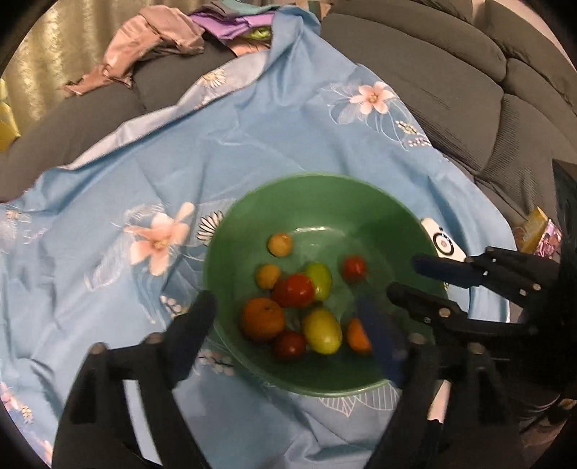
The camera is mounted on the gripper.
How far is pixel (330, 265) away from pixel (400, 272)? Answer in centimetres.
Roughly 8.1 centimeters.
Pixel (298, 354) — depth? Answer in centimetres.
Roughly 17.9 centimeters.
Pixel (400, 272) is how far from the camera? Answer in centimetres.
Roughly 21.9 centimeters.
What is the direct line distance between pixel (390, 346) and pixel (298, 354)? Answer in centimetres.
Roughly 13.0 centimeters.
Let me know the depth of pixel (368, 205). Answer in centimetres.
Roughly 23.1 centimeters.
Depth-wise, which is further back, pixel (330, 265) or pixel (281, 174)?
Pixel (281, 174).
